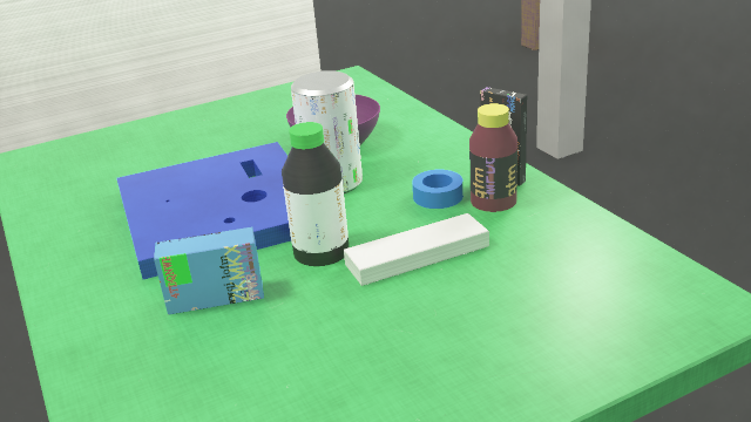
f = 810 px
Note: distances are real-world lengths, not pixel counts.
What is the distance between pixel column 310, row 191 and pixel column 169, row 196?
21.5 cm

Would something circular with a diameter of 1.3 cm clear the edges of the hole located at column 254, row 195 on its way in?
yes

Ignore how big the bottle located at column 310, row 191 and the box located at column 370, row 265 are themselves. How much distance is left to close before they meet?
1.0 cm

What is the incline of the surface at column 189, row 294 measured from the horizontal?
90°

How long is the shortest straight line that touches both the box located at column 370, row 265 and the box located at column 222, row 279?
7.8 cm

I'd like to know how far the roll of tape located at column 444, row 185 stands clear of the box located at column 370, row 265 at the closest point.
4.8 cm

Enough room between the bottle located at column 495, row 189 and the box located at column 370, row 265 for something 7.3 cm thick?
no

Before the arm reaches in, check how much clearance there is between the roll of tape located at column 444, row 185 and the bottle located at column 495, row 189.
0.9 cm

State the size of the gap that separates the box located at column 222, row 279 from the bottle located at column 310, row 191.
4.3 cm

